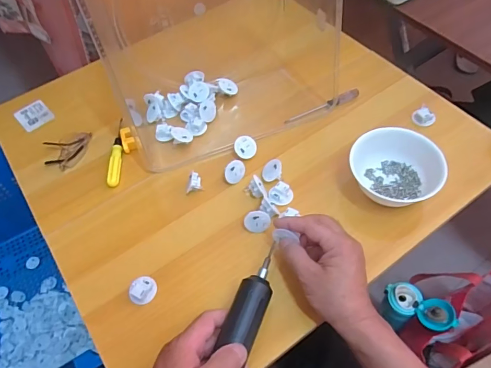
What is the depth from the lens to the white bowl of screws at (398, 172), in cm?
53.1
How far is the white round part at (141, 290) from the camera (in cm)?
47.9
